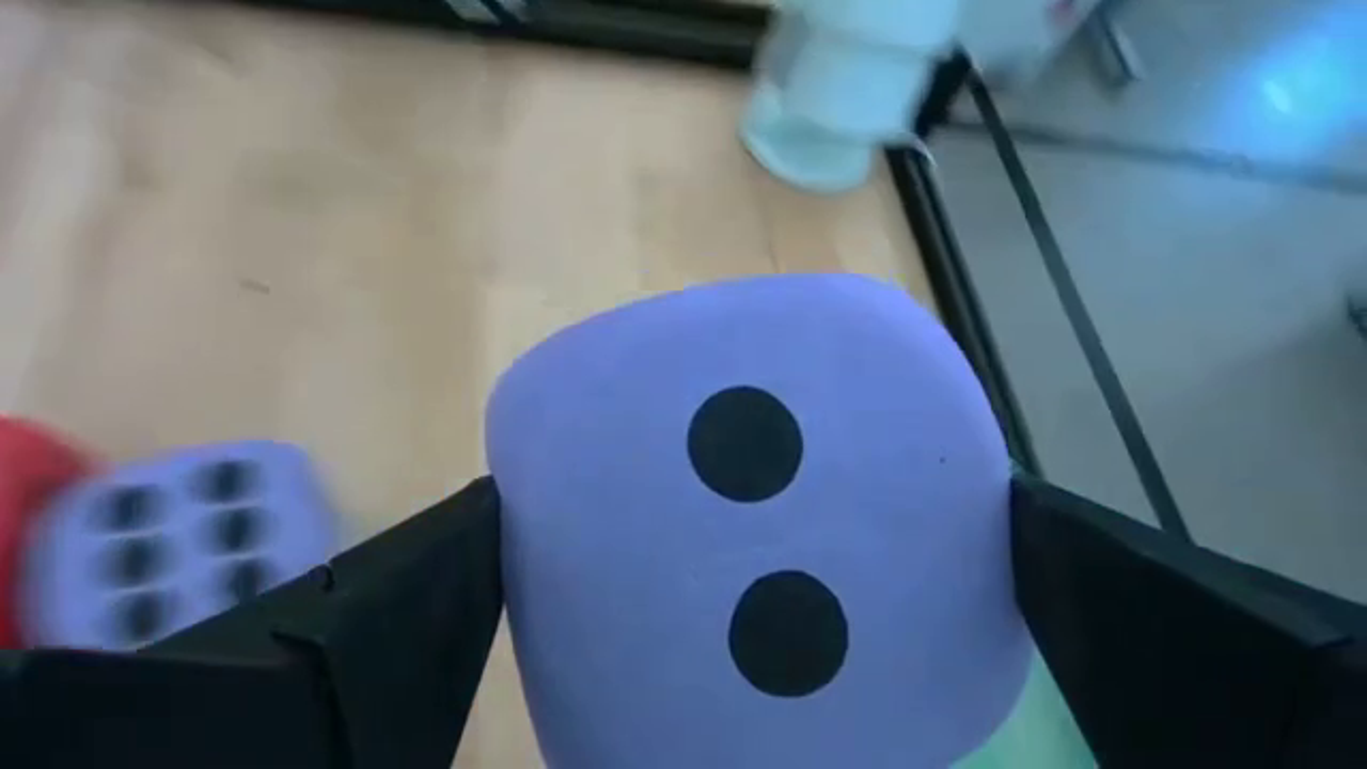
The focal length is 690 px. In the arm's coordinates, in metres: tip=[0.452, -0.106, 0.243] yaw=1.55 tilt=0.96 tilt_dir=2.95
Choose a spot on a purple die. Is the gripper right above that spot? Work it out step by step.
Purple die: at (750, 537)
Going straight down, the gripper lands at: (755, 508)
Offset right in the image ≈ -0.005 m
Offset up in the image ≈ -0.009 m
Image right, in the arm's axes = (cos(yaw), sin(yaw)) = (cos(1.55), sin(1.55)) = (0.021, 1.000)
Image up, in the arm's axes = (-sin(yaw), cos(yaw)) = (-1.000, 0.021)
Move = offset right × image right + offset up × image up = -0.005 × (0.021, 1.000) + (-0.009) × (-1.000, 0.021) = (0.009, -0.005) m
Target = tip + move = (0.452, -0.106) + (0.009, -0.005) = (0.461, -0.111) m
Length of the move = √(0.009² + (-0.005)²) = 0.010 m
Lined up (within 0.02 m)? 0.010 < 0.02, so yes
